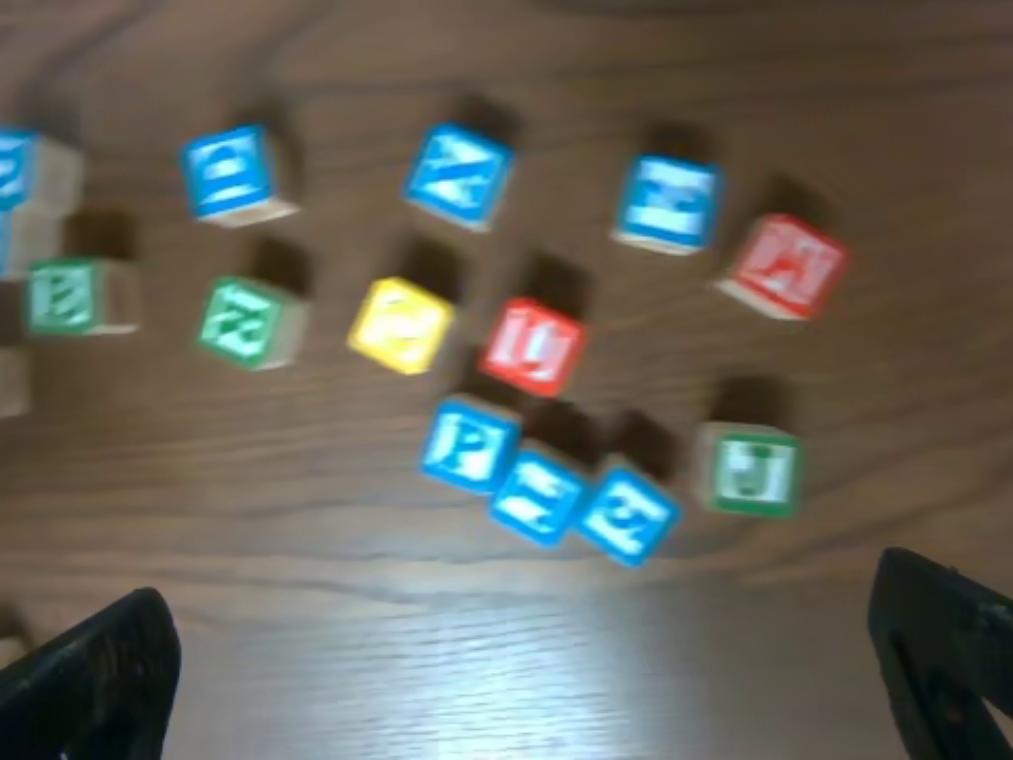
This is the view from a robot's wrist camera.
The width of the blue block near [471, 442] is 33 millimetres.
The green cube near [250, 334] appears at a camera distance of 276 millimetres.
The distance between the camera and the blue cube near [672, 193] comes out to 253 millimetres.
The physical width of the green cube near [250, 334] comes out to 39 millimetres.
